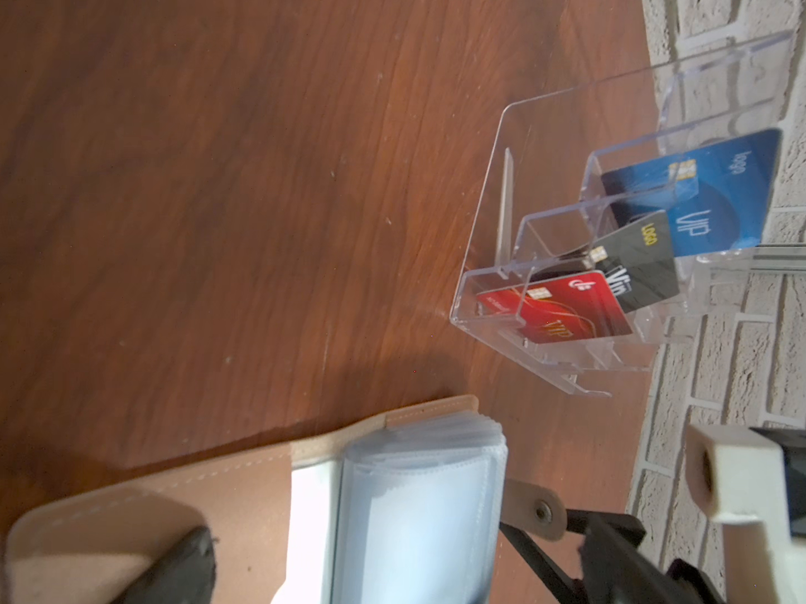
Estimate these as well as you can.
Prompt: With y growing downward, would a filter keeping objects whose y is smaller than the y of the blue credit card seen at x=716, y=201 keep the red VIP card seen at x=571, y=308?
Response: No.

Prompt: Suppose the frame gets spun around a half turn. Would the blue credit card seen at x=716, y=201 then be to the right or left of the red VIP card seen at x=571, y=308?
Response: Left.

Prompt: To find the blue credit card seen at x=716, y=201 in the image after spotting the red VIP card seen at x=571, y=308, should I look left or right?
Response: Right.

